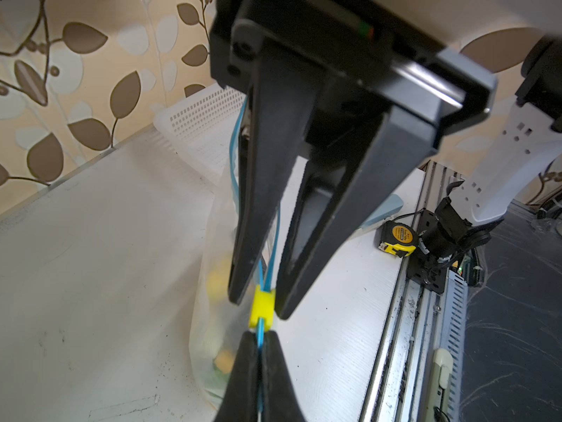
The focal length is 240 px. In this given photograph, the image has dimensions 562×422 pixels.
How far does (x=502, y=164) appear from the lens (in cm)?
34.8

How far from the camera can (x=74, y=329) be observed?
340 mm

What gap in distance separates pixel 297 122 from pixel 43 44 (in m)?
0.584

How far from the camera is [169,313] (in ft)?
1.248

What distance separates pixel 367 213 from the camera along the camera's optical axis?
8.5cm

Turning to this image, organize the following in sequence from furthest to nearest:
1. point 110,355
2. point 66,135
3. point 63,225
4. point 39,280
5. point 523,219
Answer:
point 523,219
point 66,135
point 63,225
point 39,280
point 110,355

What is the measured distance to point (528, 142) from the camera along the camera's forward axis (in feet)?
1.020

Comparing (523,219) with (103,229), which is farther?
(523,219)

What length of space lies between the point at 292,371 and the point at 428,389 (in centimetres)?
21.7

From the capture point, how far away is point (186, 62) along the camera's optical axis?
2.213 feet

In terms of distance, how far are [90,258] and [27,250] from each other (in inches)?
4.42

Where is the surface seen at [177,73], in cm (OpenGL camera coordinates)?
(-30.6, 37.8, -66.4)

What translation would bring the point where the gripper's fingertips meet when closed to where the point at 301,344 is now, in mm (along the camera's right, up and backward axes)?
(41, -158, -305)

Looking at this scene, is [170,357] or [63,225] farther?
[63,225]

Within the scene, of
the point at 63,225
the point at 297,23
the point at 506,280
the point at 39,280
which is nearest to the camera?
the point at 297,23

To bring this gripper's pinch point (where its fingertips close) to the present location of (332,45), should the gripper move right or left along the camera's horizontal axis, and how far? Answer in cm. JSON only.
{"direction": "right", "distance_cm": 2.4}

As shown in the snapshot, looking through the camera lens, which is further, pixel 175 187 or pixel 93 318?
pixel 175 187

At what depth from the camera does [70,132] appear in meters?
0.477

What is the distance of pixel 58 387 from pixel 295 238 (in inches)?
17.10

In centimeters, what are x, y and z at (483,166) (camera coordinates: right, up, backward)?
(29.8, 6.2, -37.6)

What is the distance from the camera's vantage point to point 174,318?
0.379 metres

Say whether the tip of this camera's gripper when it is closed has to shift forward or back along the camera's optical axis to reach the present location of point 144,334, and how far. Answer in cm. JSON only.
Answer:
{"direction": "forward", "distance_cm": 26.3}

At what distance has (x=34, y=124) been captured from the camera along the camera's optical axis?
0.415 meters

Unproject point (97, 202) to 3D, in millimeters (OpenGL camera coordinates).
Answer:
(-395, 17, -466)

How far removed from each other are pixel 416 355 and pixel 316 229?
0.461m

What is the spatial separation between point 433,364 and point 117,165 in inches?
29.13

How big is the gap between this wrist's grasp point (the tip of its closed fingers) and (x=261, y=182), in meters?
0.062
